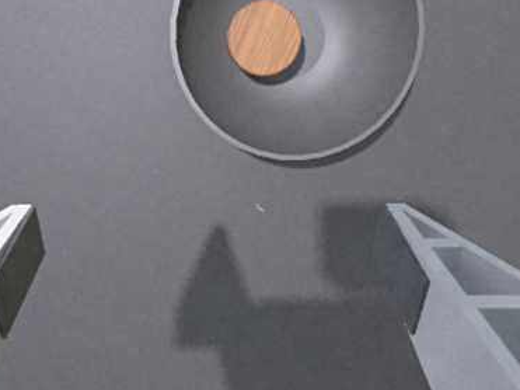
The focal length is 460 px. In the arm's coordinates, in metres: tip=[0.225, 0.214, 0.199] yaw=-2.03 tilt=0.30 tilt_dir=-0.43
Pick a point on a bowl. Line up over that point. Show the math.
Bowl: pixel (335, 14)
Spot straight below the gripper: (211, 122)
Error right in the picture ≈ 0.083 m
Error up in the picture ≈ 0.065 m
Picture right, in the arm's axes = (cos(yaw), sin(yaw)) = (cos(-2.03), sin(-2.03)) = (-0.443, -0.896)
Picture up, in the arm's axes = (-sin(yaw), cos(yaw)) = (0.896, -0.443)
Move = error right · picture right + error up · picture up = 0.083 · (-0.443, -0.896) + 0.065 · (0.896, -0.443) = (0.021, -0.103) m
Target = tip + move = (0.225, 0.214) + (0.021, -0.103) = (0.246, 0.111) m
Length of the move = √(0.021² + (-0.103)²) = 0.105 m
Already lined up (within 0.02 m)? 0.105 ≥ 0.02, so no
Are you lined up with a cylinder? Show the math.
Cylinder: pixel (264, 38)
Spot straight below the gripper: (211, 122)
Error right in the picture ≈ 0.032 m
Error up in the picture ≈ 0.048 m
Picture right, in the arm's axes = (cos(yaw), sin(yaw)) = (cos(-2.03), sin(-2.03)) = (-0.443, -0.896)
Picture up, in the arm's axes = (-sin(yaw), cos(yaw)) = (0.896, -0.443)
Move = error right · picture right + error up · picture up = 0.032 · (-0.443, -0.896) + 0.048 · (0.896, -0.443) = (0.029, -0.050) m
Target = tip + move = (0.225, 0.214) + (0.029, -0.050) = (0.254, 0.164) m
Length of the move = √(0.029² + (-0.050)²) = 0.058 m
Lined up (within 0.02 m)? 0.058 ≥ 0.02, so no
